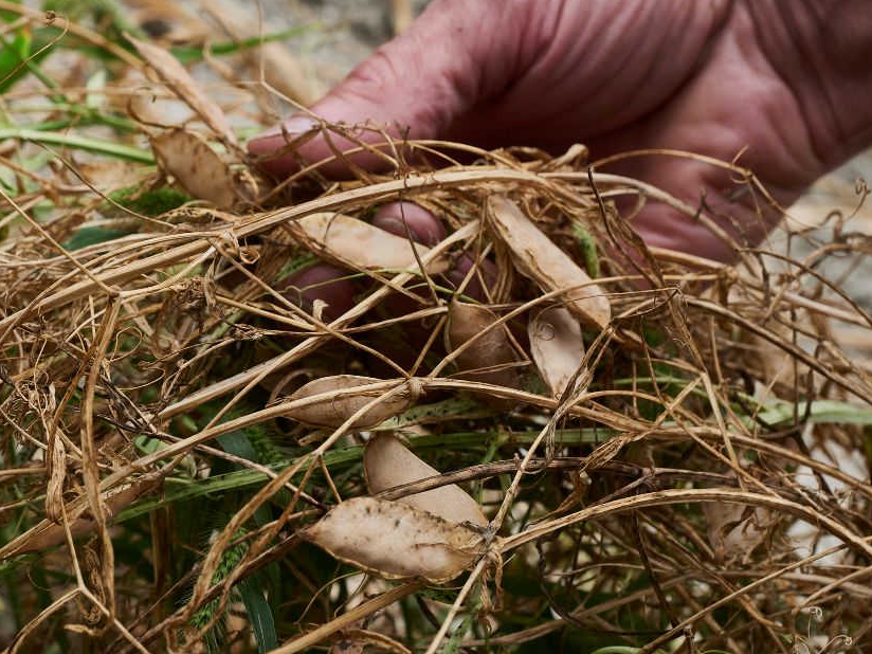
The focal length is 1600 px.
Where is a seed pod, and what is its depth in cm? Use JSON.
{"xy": [396, 540], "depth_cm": 34.1}
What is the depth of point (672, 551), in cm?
42.0
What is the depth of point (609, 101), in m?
0.555
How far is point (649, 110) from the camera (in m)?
0.573
